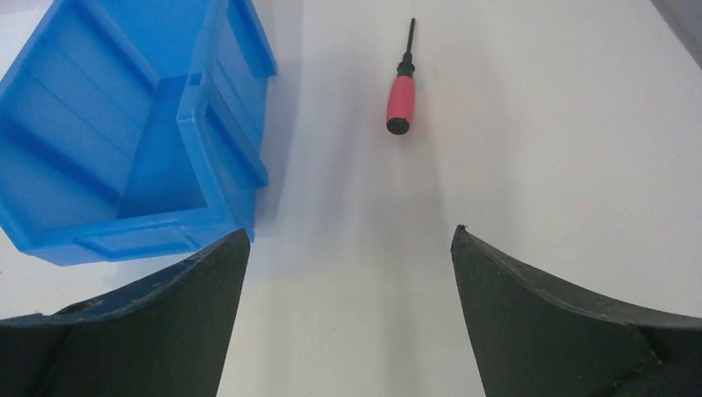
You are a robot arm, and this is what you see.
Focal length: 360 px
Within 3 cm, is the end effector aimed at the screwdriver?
No
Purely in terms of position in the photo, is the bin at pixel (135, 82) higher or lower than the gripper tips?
Higher
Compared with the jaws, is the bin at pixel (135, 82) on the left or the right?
Left
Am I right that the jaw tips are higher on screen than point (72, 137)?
No
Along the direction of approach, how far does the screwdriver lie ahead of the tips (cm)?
15.6 cm
